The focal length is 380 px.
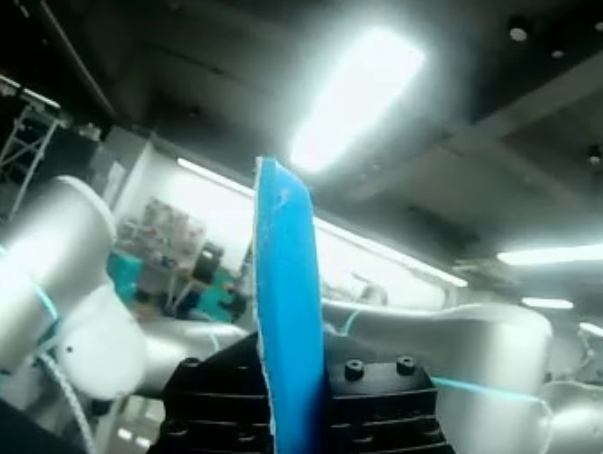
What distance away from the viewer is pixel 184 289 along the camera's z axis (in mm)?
5818

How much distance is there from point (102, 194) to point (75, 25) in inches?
110.99

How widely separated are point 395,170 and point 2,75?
5.154m

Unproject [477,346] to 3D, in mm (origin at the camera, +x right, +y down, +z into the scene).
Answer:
(171, 120, 328)

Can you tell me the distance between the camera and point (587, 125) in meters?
2.483

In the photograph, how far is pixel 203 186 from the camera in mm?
6423

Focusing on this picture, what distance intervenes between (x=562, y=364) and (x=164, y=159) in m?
7.922

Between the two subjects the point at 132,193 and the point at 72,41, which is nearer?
the point at 72,41

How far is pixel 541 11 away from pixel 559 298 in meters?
6.023

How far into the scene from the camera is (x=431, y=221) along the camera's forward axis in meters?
5.919

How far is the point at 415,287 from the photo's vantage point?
20.142 ft

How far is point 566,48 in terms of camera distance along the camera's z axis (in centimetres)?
173.3

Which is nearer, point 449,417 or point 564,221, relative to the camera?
point 449,417

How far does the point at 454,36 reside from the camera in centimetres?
236.5

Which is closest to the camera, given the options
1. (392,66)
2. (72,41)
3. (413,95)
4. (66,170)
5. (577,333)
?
(66,170)

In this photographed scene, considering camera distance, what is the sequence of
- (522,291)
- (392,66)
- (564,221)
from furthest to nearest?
(522,291), (564,221), (392,66)

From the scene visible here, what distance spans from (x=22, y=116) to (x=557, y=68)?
5.189m

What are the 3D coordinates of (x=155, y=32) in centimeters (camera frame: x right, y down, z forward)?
(-176.9, -230.0, 384.7)

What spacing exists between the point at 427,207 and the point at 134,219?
486.1 cm

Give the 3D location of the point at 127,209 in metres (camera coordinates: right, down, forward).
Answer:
(-3.057, -0.267, 6.112)

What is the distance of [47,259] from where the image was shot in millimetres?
255

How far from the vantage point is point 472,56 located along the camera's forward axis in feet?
8.098
